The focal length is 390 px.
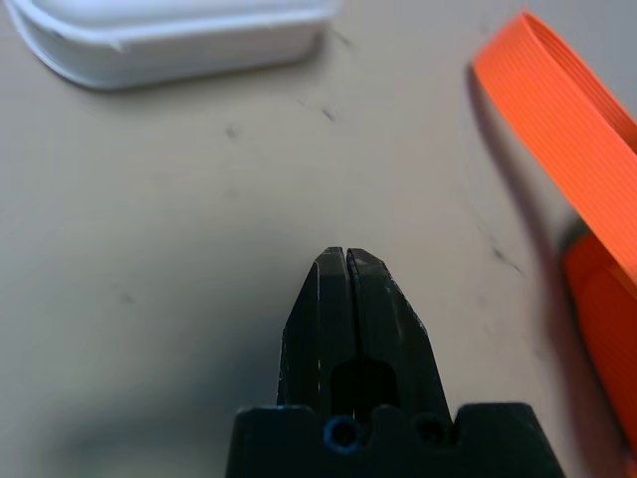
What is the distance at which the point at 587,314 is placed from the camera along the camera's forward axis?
194mm

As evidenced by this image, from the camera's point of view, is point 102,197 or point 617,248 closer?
point 102,197

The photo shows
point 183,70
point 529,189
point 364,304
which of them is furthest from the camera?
point 529,189

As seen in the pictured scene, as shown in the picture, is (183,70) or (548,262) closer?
(183,70)

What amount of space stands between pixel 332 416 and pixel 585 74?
229 mm

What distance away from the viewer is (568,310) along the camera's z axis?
0.651 ft

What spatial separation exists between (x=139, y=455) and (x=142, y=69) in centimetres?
11.9

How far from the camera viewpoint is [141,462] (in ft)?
0.379

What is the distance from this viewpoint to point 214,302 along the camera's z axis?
13.0 centimetres

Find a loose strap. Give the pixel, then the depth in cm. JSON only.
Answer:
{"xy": [567, 128], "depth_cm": 17.1}

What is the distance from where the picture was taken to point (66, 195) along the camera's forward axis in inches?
4.59

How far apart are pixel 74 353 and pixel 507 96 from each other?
20.3 centimetres

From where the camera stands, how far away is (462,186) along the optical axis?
178 millimetres

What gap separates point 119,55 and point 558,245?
0.211m

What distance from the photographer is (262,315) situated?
0.444 ft

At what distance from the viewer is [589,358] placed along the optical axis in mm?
202

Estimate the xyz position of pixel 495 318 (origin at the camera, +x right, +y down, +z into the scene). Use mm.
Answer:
(84, 36, 177)

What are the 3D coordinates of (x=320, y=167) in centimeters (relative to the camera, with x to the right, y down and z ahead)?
(0.4, -2.7, 15.1)
